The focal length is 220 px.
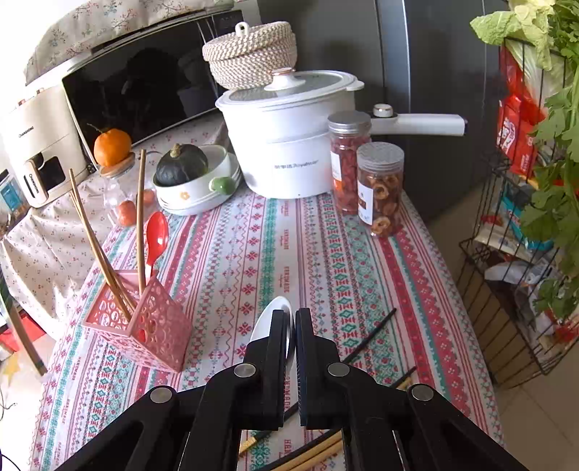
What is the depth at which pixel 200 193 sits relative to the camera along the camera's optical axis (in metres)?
0.44

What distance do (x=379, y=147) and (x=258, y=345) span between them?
29.7 centimetres

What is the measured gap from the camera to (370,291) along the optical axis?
306mm

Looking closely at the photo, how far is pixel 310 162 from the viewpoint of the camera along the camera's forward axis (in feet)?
1.29

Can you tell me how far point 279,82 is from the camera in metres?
0.38

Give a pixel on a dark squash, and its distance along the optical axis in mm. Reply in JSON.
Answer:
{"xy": [181, 166], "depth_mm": 432}

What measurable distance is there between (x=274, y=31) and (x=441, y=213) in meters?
0.75

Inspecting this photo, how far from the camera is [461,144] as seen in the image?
2.207ft

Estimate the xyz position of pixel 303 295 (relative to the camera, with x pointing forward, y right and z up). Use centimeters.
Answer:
(32.2, 1.5, -6.3)

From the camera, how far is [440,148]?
0.61 metres

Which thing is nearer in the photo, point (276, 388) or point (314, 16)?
point (276, 388)

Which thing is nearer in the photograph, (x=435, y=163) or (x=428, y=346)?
(x=428, y=346)

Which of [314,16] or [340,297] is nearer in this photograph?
[340,297]

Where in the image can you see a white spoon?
(264, 322)

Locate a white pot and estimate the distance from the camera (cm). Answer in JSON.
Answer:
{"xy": [290, 145], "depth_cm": 37.2}

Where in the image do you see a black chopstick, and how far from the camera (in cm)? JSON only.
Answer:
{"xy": [367, 340], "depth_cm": 26.2}

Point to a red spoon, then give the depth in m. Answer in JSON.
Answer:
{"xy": [157, 239], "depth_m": 0.235}

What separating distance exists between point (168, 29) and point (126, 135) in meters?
0.28

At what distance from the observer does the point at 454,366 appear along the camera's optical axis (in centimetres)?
21.1

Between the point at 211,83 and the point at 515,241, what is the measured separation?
719 millimetres

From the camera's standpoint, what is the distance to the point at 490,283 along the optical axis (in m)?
0.38

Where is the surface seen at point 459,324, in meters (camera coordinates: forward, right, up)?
(0.246, 0.189, -0.090)
